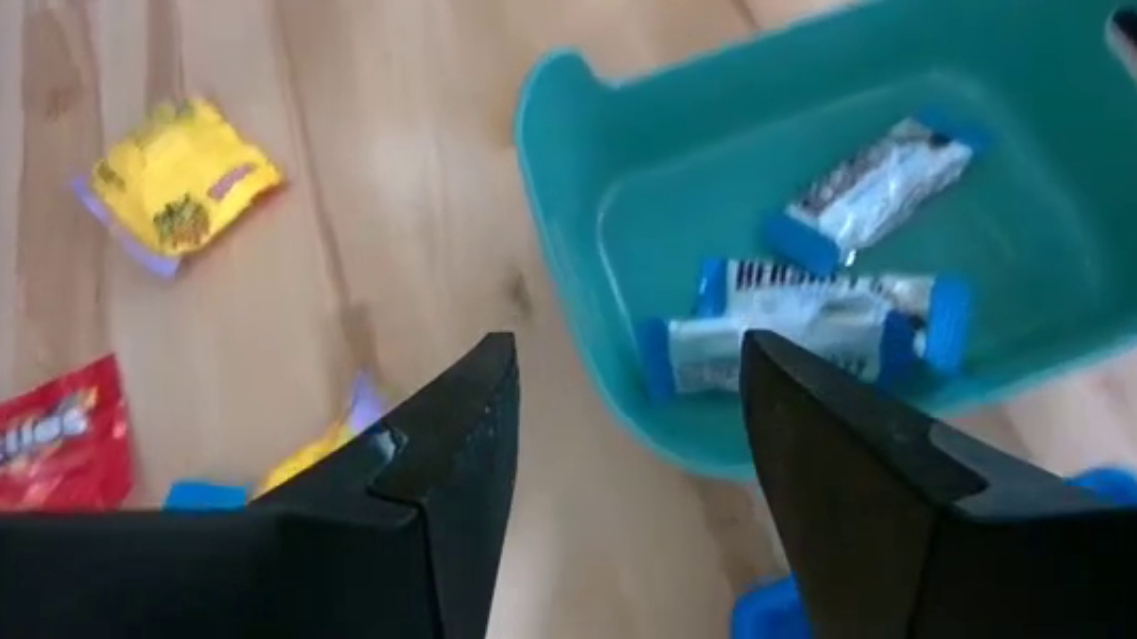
Suppose a robot must pull the yellow candy located at (182,177), not push it, so it lines up with the image centre. Which side of the yellow candy located at (182,177) should the gripper hold, left or right?
right

To fix the centring error on the teal bin located at (1099,231), should the camera be rotated right or left?
right

